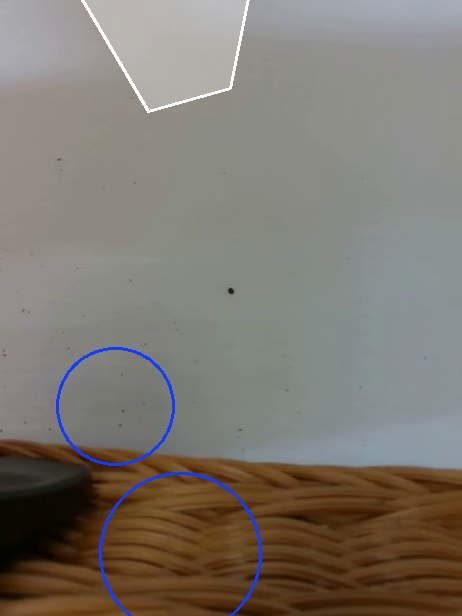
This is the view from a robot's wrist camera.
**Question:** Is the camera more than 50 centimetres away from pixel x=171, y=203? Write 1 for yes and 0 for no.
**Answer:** 0

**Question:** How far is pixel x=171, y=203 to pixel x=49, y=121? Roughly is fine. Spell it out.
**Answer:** Five centimetres.

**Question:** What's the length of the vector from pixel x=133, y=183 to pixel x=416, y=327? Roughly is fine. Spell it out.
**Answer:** Twelve centimetres.

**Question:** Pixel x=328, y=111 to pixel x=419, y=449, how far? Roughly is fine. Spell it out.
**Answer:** Fifteen centimetres.

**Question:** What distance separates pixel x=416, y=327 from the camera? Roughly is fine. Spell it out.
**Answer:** Twenty-three centimetres.

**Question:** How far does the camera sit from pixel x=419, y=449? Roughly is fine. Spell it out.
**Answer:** Twenty-six centimetres.

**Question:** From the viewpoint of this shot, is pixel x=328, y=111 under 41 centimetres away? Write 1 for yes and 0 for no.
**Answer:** 1

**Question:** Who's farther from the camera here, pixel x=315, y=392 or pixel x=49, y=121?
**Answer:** Pixel x=315, y=392.

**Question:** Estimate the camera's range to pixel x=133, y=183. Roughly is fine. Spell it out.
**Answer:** Nineteen centimetres.

